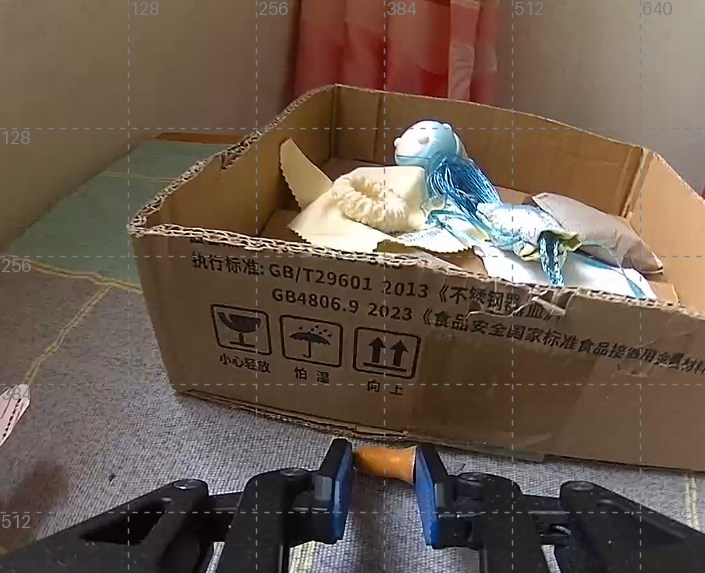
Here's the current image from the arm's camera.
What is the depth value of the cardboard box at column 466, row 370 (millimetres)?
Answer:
149
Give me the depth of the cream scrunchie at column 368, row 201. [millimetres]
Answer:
245
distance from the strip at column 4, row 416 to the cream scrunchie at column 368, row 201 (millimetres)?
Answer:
193
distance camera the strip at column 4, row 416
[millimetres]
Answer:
136
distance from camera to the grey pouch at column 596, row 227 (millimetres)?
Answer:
242
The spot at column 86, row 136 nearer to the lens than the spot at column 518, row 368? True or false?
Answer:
False.
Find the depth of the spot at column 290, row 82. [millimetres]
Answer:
773
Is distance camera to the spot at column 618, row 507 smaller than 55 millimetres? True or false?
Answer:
False.
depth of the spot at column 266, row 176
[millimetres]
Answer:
251
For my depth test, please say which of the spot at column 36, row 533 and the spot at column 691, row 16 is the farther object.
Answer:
spot at column 691, row 16
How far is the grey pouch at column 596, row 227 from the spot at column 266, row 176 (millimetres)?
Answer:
181
